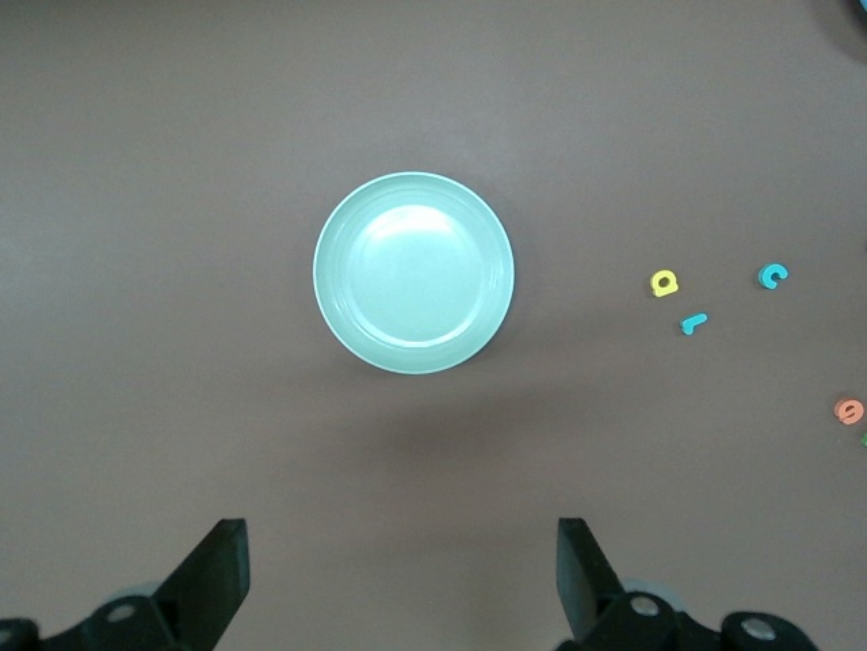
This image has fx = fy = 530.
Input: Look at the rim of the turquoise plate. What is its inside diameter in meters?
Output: 0.185
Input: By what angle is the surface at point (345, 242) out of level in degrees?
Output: 24
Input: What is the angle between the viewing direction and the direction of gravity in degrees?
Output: 9
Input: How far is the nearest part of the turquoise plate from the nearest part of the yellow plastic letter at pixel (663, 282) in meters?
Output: 0.144
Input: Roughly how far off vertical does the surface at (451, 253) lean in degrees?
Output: 89
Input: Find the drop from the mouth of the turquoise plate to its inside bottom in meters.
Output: 0.018
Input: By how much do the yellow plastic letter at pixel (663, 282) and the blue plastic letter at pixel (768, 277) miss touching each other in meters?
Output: 0.082
